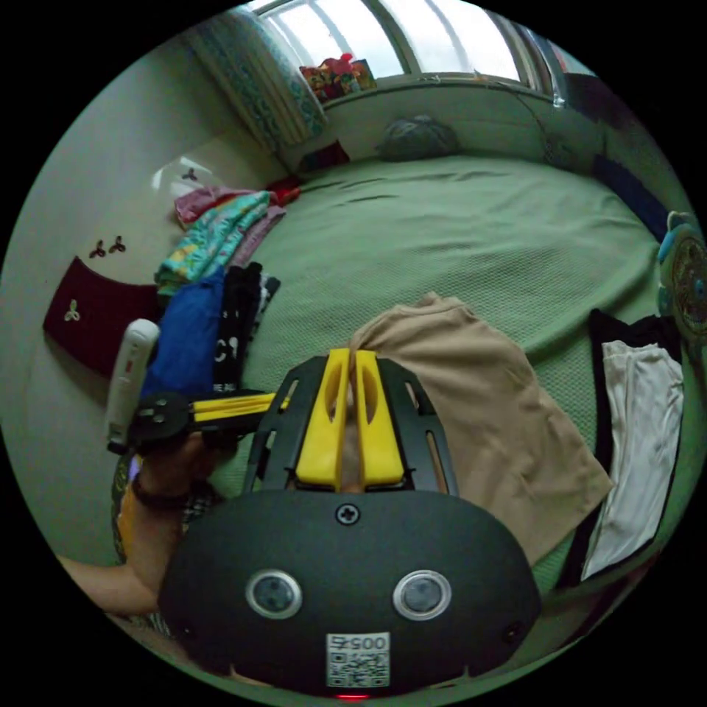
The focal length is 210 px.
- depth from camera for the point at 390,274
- Maybe 37.7 centimeters.
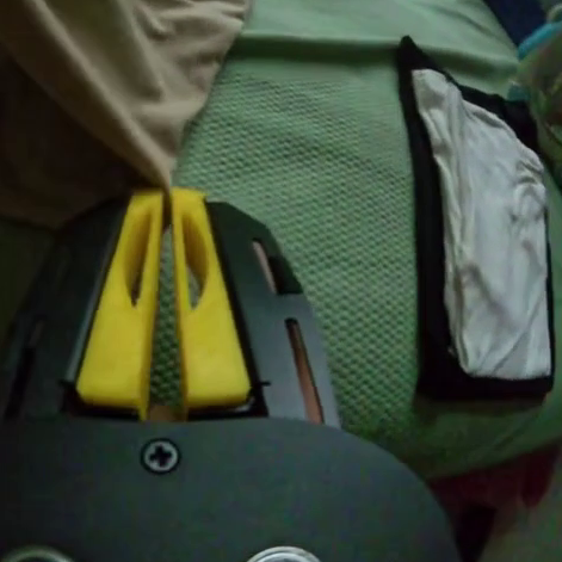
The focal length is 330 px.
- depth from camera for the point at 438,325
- Maybe 27.9 centimeters.
